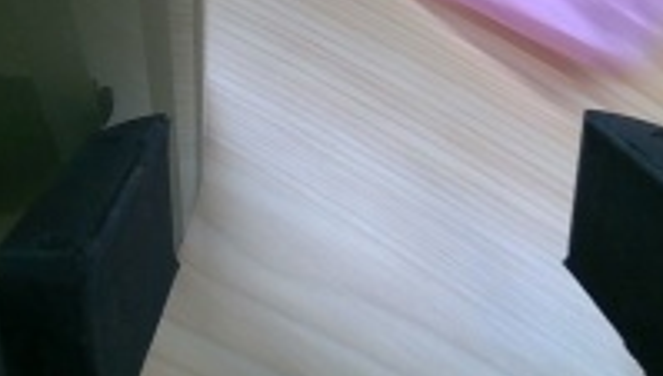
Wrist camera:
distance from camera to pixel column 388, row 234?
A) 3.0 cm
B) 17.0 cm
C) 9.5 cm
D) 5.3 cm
B

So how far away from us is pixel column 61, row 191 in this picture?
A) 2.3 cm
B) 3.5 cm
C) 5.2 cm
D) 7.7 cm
D

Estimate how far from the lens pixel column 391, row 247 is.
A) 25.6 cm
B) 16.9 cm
B

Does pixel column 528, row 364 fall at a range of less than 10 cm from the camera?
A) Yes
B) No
B

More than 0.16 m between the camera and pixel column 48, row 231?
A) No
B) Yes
A

